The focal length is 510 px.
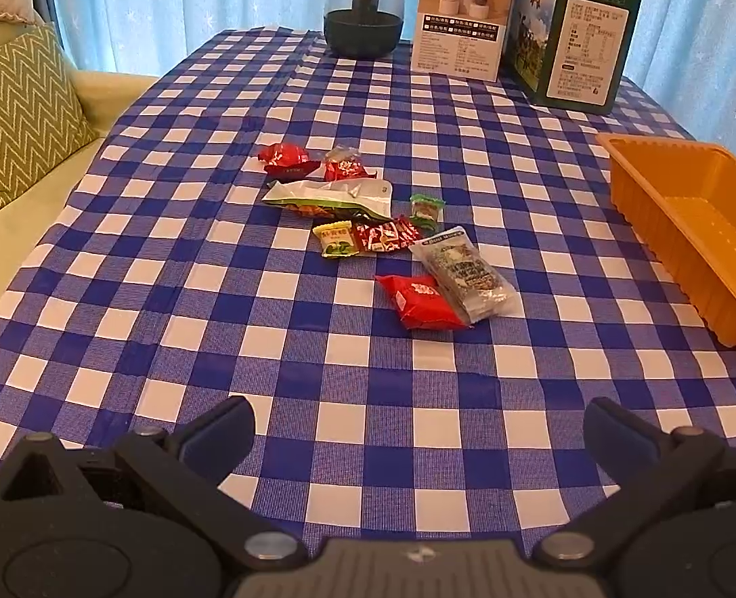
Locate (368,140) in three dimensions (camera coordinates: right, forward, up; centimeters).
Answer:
(-0.1, 53.1, 17.1)

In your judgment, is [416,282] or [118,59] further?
[118,59]

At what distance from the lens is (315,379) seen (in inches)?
12.33

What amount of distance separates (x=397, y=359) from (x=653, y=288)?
0.791 feet

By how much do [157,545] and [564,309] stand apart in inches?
14.14

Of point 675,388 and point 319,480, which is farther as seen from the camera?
point 675,388

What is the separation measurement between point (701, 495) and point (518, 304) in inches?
11.94

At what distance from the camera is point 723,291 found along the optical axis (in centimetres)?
32.0

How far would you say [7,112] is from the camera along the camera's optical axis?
91.8cm

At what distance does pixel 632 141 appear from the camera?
0.460m

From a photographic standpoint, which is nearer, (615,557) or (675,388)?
(615,557)

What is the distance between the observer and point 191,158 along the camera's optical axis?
0.489 meters

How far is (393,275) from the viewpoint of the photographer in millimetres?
386

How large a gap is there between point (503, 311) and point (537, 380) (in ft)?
0.214

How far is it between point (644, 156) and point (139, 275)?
50.5 cm

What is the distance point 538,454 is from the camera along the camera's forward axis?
0.280m

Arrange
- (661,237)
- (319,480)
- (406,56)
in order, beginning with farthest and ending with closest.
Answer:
1. (406,56)
2. (661,237)
3. (319,480)

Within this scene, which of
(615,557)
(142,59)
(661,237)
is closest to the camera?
(615,557)

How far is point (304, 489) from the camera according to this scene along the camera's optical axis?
261 mm

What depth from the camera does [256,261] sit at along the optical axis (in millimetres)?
386

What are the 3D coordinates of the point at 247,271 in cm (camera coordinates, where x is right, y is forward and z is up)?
(-9.2, 37.9, 2.1)

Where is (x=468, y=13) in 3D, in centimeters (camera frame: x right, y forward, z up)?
(13.6, 63.5, 41.1)

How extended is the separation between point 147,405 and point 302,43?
27.41 inches
